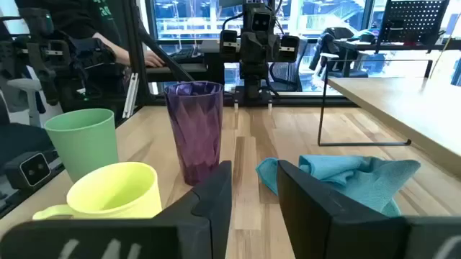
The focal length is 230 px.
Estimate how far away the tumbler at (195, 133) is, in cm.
35.7
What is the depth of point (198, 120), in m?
0.339
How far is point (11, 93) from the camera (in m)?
2.103
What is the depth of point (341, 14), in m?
3.575
